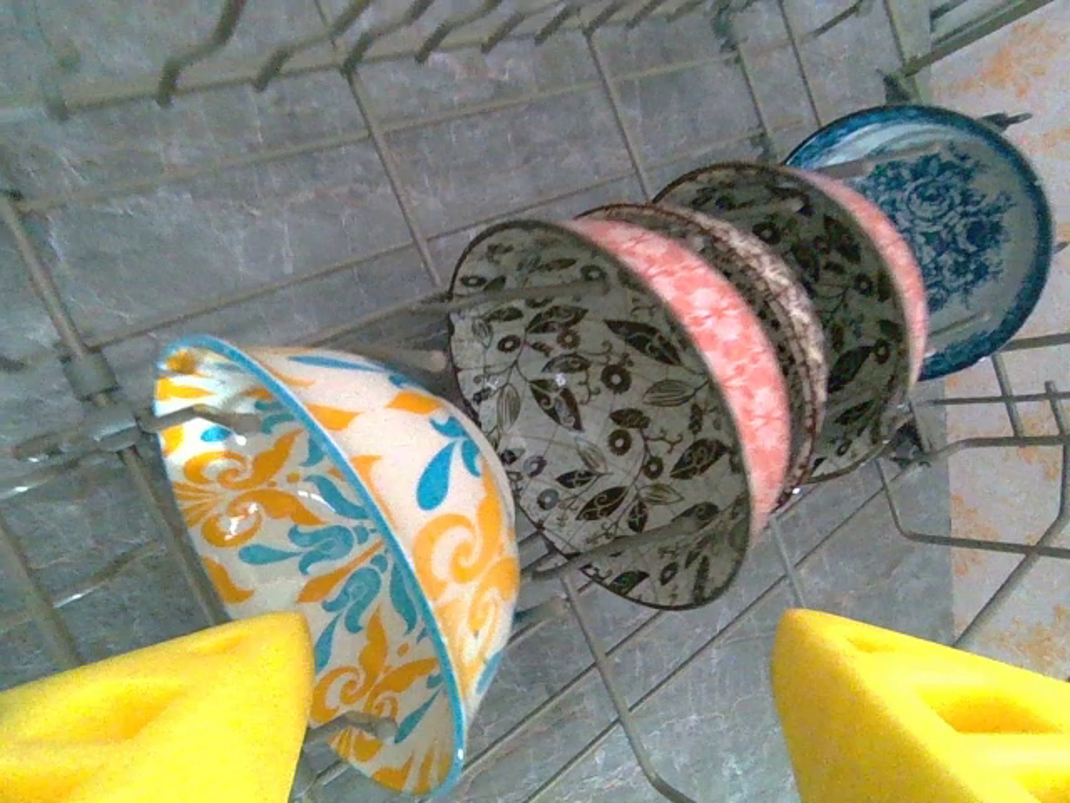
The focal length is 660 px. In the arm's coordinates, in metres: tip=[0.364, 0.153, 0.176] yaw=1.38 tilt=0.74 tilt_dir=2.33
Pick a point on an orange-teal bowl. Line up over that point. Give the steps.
Orange-teal bowl: at (335, 552)
Going straight down, the gripper lands at: (460, 603)
Error right in the image ~ -0.004 m
Error up in the image ~ 0.000 m
Image right, in the arm's axes = (cos(yaw), sin(yaw)) = (cos(1.38), sin(1.38)) = (0.190, 0.982)
Image up, in the arm's axes = (-sin(yaw), cos(yaw)) = (-0.982, 0.190)
Move = error right * image right + error up * image up = -0.004 * (0.190, 0.982) + 0.000 * (-0.982, 0.190) = (-0.001, -0.004) m
Goal = tip + move = (0.364, 0.153) + (-0.001, -0.004) = (0.363, 0.149) m
Distance to move = sqrt((-0.001)**2 + (-0.004)**2) = 0.004 m
Lined up already (within 0.02 m)? 0.004 < 0.02, so yes
